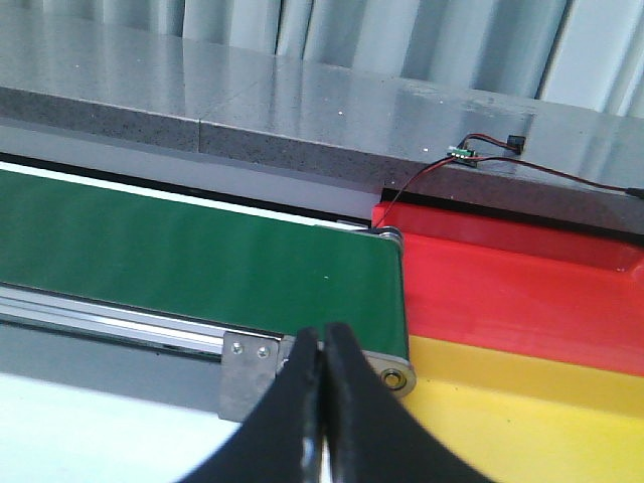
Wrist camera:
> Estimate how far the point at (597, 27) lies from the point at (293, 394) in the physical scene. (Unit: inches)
46.0 inches
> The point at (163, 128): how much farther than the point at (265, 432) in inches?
19.6 inches
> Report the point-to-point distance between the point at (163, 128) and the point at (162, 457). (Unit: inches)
15.2 inches
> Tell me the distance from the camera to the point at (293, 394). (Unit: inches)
3.2 inches
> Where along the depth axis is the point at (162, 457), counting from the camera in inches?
11.4 inches
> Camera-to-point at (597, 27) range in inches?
39.7 inches
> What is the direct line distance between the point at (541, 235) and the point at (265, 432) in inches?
22.5 inches
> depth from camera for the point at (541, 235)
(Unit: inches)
22.7 inches
